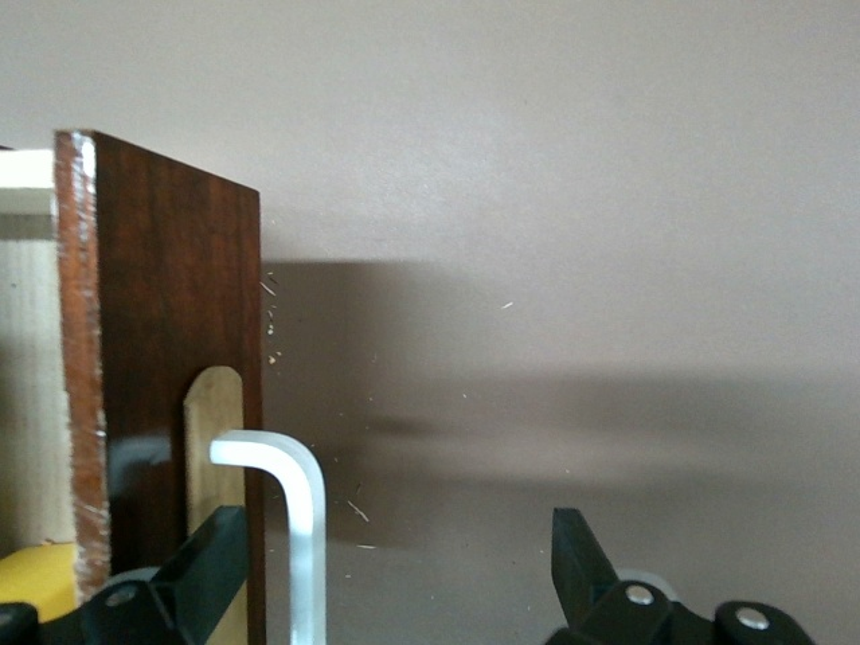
Prompt: After an up-down flip of the picture, where would the white U-shaped handle near (x=273, y=453) sit relative to the yellow block near (x=36, y=577): left or right?
Response: right

Prompt: If you rotated the image a full 360 degrees, which side of the white U-shaped handle near (x=273, y=453) would the yellow block near (x=36, y=577) be on, left or right?
Response: left

Prompt: If the picture were mirrored top-to-bottom, would the yellow block near (x=36, y=577) then sit nearer the top edge than the white U-shaped handle near (x=273, y=453)?
Response: yes

Prompt: Using top-left origin pixel coordinates, which of the yellow block near (x=36, y=577) or the white U-shaped handle near (x=273, y=453) has the maximum vertical coordinate?
Response: the yellow block

